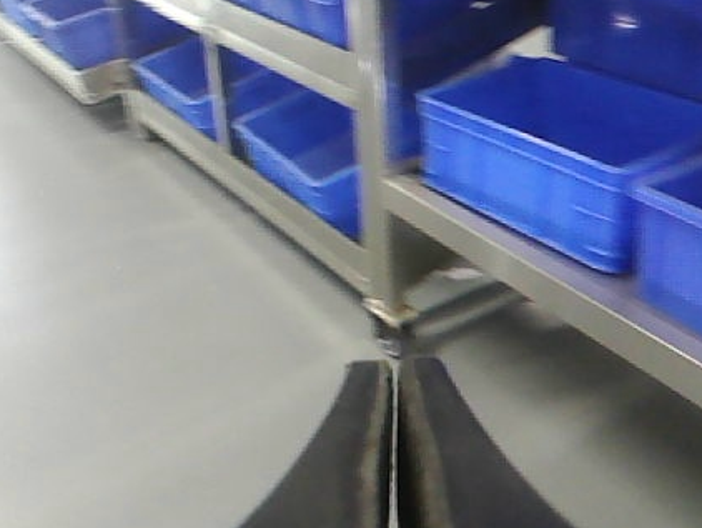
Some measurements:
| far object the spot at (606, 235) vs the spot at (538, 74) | spot at (538, 74) |
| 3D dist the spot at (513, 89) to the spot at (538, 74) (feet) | 0.2 |
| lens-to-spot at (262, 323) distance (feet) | 5.8 |
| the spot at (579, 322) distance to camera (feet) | 3.7 |
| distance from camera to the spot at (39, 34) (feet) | 9.0 |
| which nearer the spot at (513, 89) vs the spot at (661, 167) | spot at (661, 167) |
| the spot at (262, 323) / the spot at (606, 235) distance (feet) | 2.8 |
